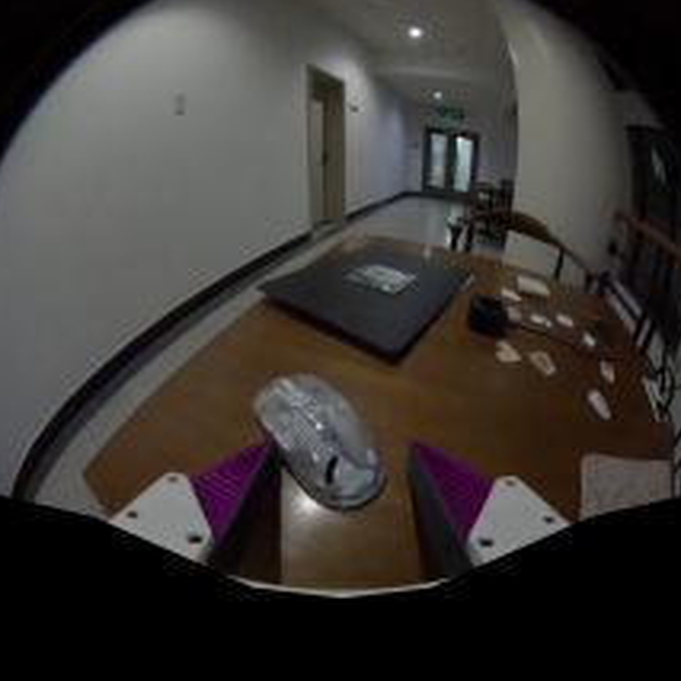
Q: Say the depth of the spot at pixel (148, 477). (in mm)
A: It's 171 millimeters away.
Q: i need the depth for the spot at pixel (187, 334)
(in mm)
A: Around 1696 millimeters.
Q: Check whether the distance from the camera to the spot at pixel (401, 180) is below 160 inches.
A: nope
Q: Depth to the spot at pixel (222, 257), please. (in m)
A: 1.983 meters, roughly.
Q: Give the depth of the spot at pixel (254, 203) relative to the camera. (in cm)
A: Roughly 207.6 centimeters from the viewpoint.
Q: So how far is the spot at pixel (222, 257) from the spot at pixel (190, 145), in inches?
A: About 37.4 inches apart.
